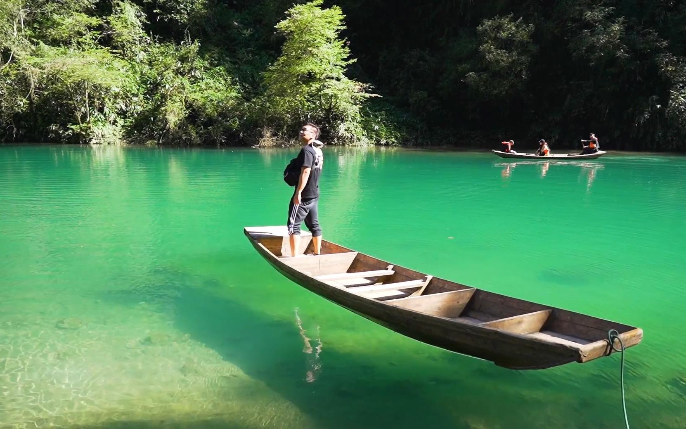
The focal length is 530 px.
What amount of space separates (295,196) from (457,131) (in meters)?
26.4

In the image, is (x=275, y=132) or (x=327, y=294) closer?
(x=327, y=294)

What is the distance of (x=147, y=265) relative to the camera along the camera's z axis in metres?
6.60

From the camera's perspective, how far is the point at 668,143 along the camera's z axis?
80.5ft

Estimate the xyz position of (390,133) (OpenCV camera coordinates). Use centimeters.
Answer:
(254, -428, 2840)

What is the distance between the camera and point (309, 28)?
80.1 feet

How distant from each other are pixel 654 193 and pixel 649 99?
1368cm

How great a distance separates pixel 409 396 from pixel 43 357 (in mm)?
2831

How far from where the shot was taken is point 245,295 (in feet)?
18.4

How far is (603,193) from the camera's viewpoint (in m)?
12.6

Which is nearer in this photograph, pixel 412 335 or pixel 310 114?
pixel 412 335

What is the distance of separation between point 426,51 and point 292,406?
30.8m

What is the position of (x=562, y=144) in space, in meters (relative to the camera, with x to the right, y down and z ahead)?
(11.48, -3.66, 27.88)

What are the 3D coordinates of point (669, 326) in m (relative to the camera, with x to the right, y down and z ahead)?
(3.01, 1.04, 4.92)

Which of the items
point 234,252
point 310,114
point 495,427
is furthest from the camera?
point 310,114

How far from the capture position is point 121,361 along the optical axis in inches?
162

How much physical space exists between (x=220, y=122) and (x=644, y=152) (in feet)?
65.0

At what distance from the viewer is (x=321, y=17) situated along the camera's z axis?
24501mm

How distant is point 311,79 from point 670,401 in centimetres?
2385

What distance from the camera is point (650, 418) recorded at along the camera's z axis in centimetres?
345

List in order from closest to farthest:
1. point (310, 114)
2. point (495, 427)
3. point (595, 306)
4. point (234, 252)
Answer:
1. point (495, 427)
2. point (595, 306)
3. point (234, 252)
4. point (310, 114)

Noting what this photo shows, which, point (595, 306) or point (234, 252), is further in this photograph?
point (234, 252)

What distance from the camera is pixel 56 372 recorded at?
392 centimetres
